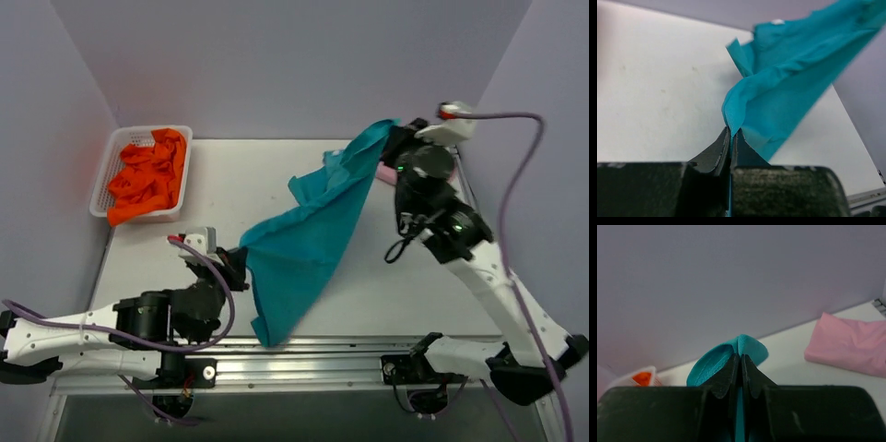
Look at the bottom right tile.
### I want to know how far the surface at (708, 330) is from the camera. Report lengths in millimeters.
Looks like 694 mm.

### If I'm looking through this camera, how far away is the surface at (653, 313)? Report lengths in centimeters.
It's roughly 61.0 cm from the lens.

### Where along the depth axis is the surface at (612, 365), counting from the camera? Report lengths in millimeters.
Maybe 809 mm.

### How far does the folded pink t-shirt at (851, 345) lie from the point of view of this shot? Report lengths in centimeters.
I'd say 55.0 cm.

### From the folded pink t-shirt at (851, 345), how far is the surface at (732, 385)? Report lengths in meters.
About 0.582 m apart.

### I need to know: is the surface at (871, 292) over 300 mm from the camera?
yep

